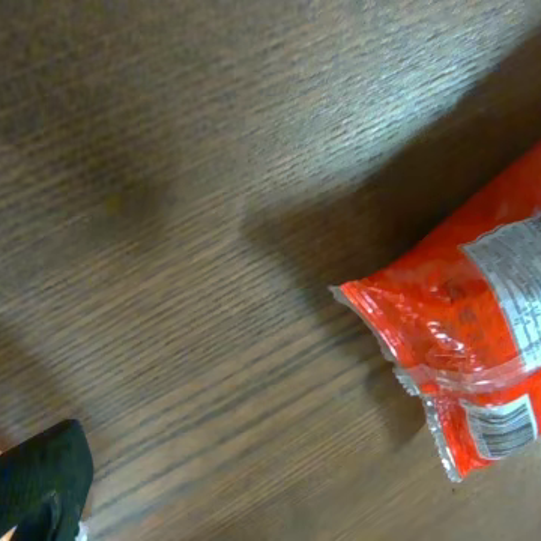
> The red bag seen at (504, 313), left of the hand or right of it?
right
> how far is the red bag in front of gripper along the direction its pointing
(Unit: cm) Just the number.
3.5
